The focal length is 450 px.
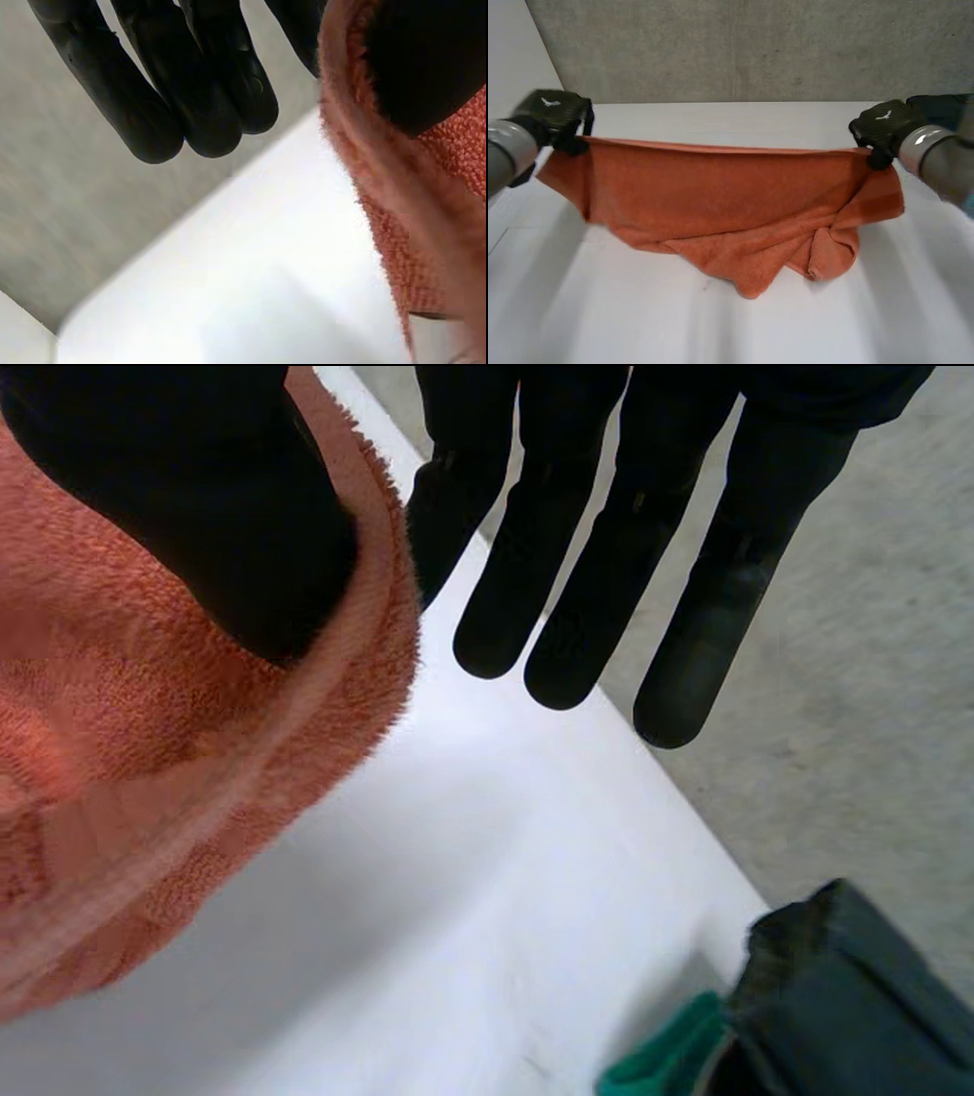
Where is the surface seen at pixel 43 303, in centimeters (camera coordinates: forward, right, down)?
(63.3, -27.2, 16.6)

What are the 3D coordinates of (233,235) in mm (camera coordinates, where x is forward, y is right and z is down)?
(522, -10, 60)

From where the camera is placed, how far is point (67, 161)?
1.948ft

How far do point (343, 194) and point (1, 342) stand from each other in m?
0.411

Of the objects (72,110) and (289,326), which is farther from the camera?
(72,110)

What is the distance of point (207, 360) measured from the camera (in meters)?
0.383

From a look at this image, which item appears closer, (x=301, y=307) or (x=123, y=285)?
(x=301, y=307)

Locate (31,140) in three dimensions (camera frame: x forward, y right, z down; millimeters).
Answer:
(574, -265, -52)

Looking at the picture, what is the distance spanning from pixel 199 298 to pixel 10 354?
0.232 m

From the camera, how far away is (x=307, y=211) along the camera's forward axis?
0.458 metres

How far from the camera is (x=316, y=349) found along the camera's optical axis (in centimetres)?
31.7

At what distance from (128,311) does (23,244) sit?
180 mm

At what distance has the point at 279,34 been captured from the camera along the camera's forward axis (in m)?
0.632

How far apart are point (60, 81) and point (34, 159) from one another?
105mm

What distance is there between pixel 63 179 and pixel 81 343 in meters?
0.206

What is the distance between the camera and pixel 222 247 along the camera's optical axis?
51.5cm

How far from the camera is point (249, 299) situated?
16.05 inches

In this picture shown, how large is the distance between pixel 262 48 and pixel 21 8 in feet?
1.003

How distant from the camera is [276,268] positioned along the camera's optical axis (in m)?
0.420

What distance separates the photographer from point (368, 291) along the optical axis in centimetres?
32.5
